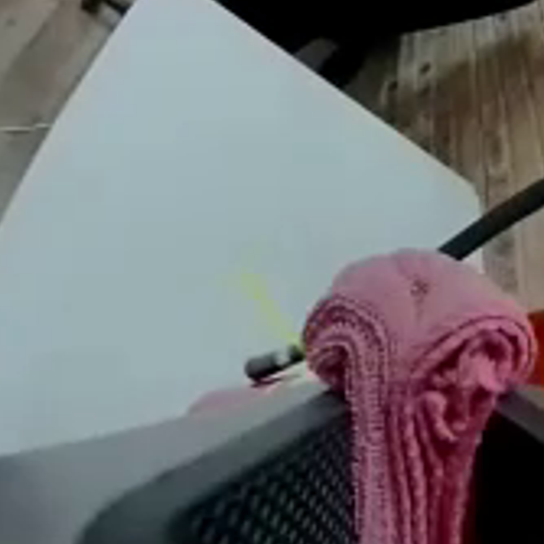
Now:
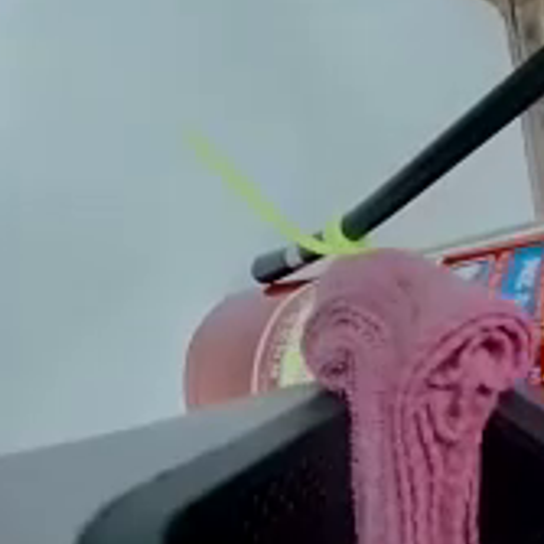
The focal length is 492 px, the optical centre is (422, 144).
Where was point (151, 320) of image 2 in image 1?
[146, 394]
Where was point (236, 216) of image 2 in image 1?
[228, 326]
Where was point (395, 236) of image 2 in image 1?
hidden
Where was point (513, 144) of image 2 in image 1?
hidden
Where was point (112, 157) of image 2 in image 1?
[142, 258]
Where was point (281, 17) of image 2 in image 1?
[290, 174]
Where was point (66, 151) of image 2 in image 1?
[109, 245]
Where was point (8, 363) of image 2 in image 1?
[26, 396]
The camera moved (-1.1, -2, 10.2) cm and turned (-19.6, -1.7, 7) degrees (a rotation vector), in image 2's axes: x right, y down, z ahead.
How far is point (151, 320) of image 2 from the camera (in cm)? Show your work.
Same point in image 1: (146, 394)
Lens distortion: too large to triangulate
Estimated depth ≈ 28.8 cm
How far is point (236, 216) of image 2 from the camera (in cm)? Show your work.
Same point in image 1: (228, 326)
Lens distortion: too large to triangulate
Estimated depth ≈ 35.3 cm
